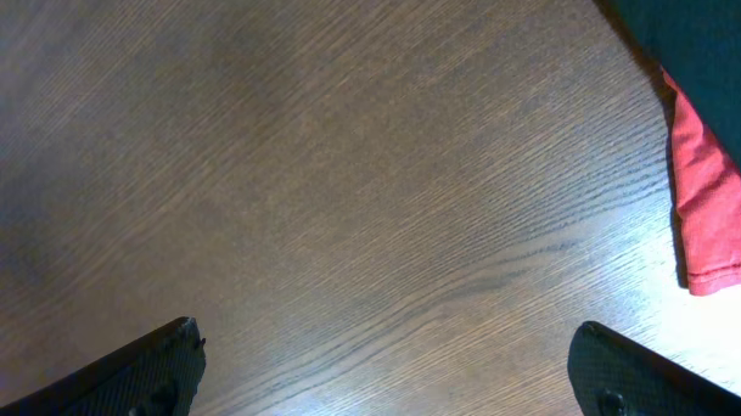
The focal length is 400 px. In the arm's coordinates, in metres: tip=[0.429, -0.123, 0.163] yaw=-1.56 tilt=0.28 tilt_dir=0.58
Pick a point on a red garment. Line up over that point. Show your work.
Red garment: at (728, 221)
Spot straight below the gripper: (427, 200)
Error right in the picture ~ 0.174 m
Error up in the picture ~ -0.005 m
Picture right, in the arm's axes = (cos(yaw), sin(yaw)) = (cos(-1.56), sin(-1.56)) = (0.011, -1.000)
Picture up, in the arm's axes = (-sin(yaw), cos(yaw)) = (1.000, 0.011)
Move = error right * picture right + error up * picture up = 0.174 * (0.011, -1.000) + (-0.005) * (1.000, 0.011) = (-0.003, -0.174) m
Target = tip + move = (0.429, -0.123) + (-0.003, -0.174) = (0.426, -0.297) m
Length of the move = sqrt((-0.003)**2 + (-0.174)**2) = 0.174 m
Lined up before the move (within 0.02 m)? 0.174 >= 0.02, so no
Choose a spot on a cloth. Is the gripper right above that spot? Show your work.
Cloth: at (701, 22)
Spot straight below the gripper: (427, 200)
Error right in the picture ~ 0.140 m
Error up in the picture ~ 0.102 m
Picture right, in the arm's axes = (cos(yaw), sin(yaw)) = (cos(-1.56), sin(-1.56)) = (0.011, -1.000)
Picture up, in the arm's axes = (-sin(yaw), cos(yaw)) = (1.000, 0.011)
Move = error right * picture right + error up * picture up = 0.140 * (0.011, -1.000) + 0.102 * (1.000, 0.011) = (0.104, -0.139) m
Target = tip + move = (0.429, -0.123) + (0.104, -0.139) = (0.533, -0.262) m
Length of the move = sqrt(0.104**2 + (-0.139)**2) = 0.174 m
Lined up (within 0.02 m)? 0.174 >= 0.02, so no
